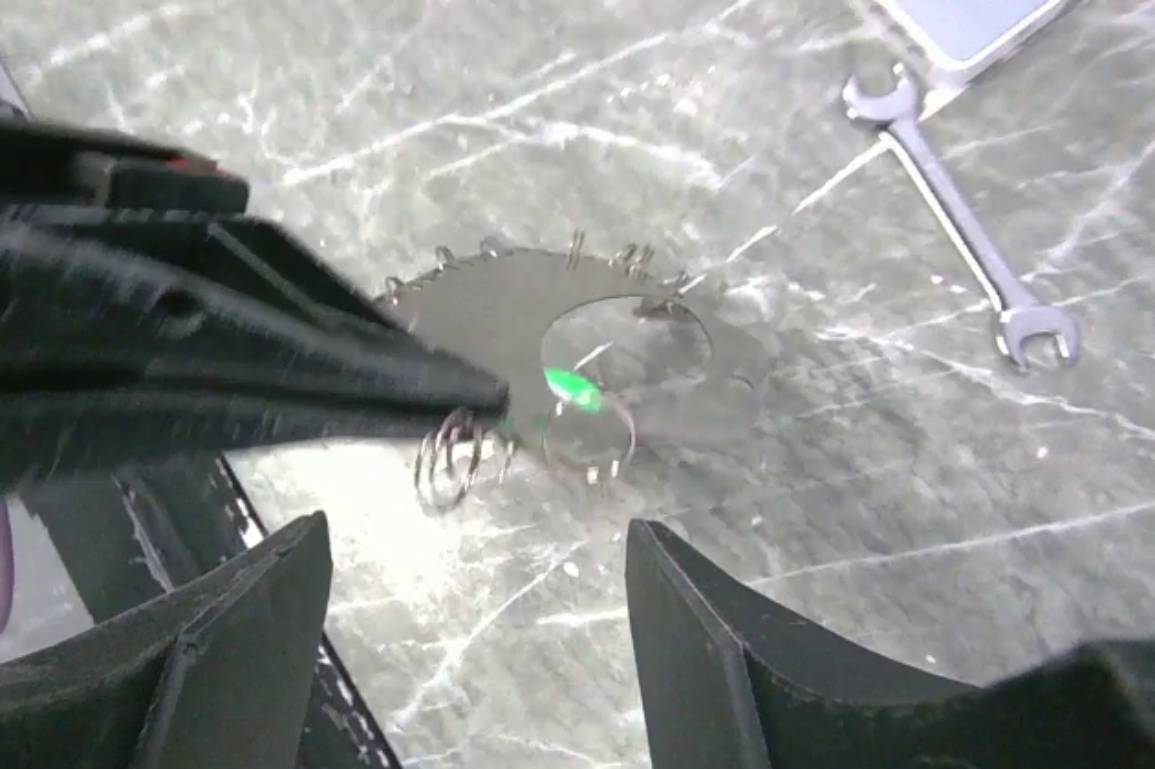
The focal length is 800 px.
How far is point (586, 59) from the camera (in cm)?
43.5
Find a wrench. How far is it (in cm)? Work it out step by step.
Position in the image: (1031, 319)
Opposite edges: (878, 96), (1037, 335)
Span in the image = √((1037 − 878)² + (335 − 96)²) = 287 px
Actual span ≈ 14.0 cm
Depth = focal length × actual span ÷ span in the image = 800 × 14.0 ÷ 287 = 39.0 cm
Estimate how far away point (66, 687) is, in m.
0.073
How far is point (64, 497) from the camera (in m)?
0.478
